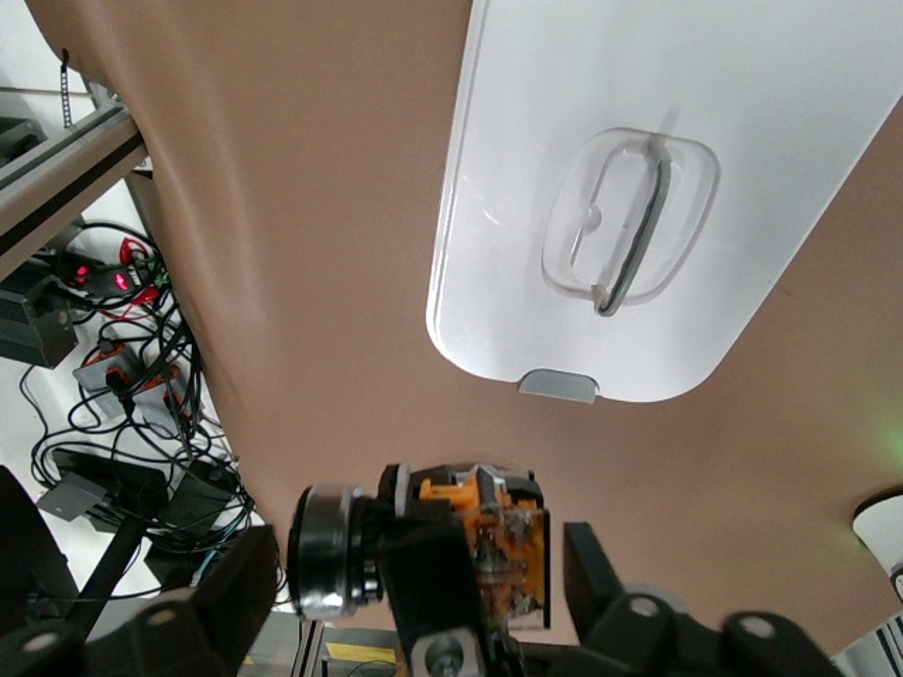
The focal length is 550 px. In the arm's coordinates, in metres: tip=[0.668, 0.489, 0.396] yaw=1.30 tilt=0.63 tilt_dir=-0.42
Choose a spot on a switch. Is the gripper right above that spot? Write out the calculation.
Switch: at (507, 542)
Where the gripper would land: (475, 176)
Offset right in the image ≈ 0.026 m
Offset up in the image ≈ 0.009 m (measured parallel to the ground, though from here the point appears below the landing spot)
Image right, in the arm's axes = (cos(yaw), sin(yaw)) = (cos(1.30), sin(1.30)) = (0.267, 0.964)
Image up, in the arm's axes = (-sin(yaw), cos(yaw)) = (-0.964, 0.267)
Move = offset right × image right + offset up × image up = 0.026 × (0.267, 0.964) + 0.009 × (-0.964, 0.267) = (-0.002, 0.027) m
Target = tip + move = (0.668, 0.489) + (-0.002, 0.027) = (0.666, 0.516) m
Length of the move = √((-0.002)² + 0.027²) = 0.027 m
Lined up (within 0.02 m)? 0.027 ≥ 0.02, so no
